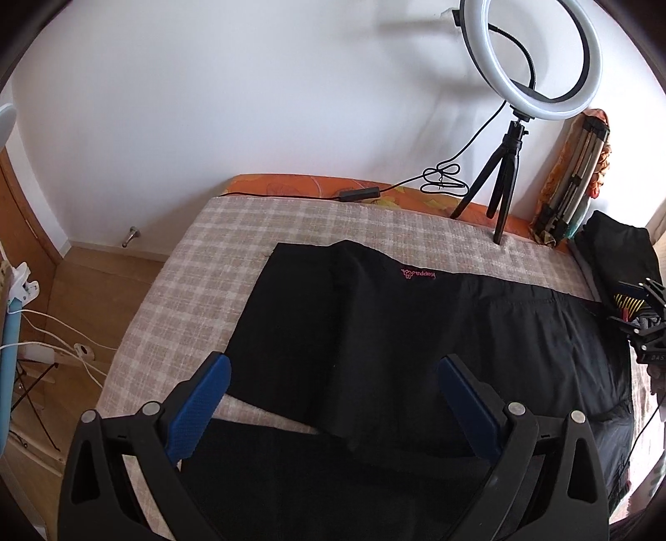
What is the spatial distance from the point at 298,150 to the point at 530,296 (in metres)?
0.485

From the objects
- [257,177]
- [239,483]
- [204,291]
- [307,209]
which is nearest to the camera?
[239,483]

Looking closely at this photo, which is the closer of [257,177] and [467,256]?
[467,256]

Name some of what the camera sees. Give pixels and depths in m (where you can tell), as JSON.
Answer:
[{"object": "bed", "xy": [175, 300], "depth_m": 0.274}, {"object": "pink logo", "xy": [411, 273], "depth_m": 0.308}, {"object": "orange floral sheet", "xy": [291, 185], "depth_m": 0.439}, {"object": "small black tripod", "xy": [500, 187], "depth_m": 0.354}, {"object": "black pants", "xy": [375, 333], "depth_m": 0.251}, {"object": "ring light", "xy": [533, 58]}]

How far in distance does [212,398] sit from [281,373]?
14.4 cm

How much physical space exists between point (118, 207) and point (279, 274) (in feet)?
2.397

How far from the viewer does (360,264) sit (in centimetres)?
29.5

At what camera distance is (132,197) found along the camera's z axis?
1.843ft

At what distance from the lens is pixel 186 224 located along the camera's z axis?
625 millimetres

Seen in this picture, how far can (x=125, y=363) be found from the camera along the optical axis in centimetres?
21.5

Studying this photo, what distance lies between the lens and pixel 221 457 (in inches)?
6.51

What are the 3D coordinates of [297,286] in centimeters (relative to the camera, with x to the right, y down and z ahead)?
(-3.8, 0.7, 29.2)

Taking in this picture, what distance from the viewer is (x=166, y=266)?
306 mm

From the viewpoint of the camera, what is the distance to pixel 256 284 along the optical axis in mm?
291

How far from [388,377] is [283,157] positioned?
44.4cm

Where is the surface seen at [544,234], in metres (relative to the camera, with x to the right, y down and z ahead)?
(0.448, -0.097, 0.392)

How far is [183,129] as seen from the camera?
1.376 feet

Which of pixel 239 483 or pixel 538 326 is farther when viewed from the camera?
pixel 538 326
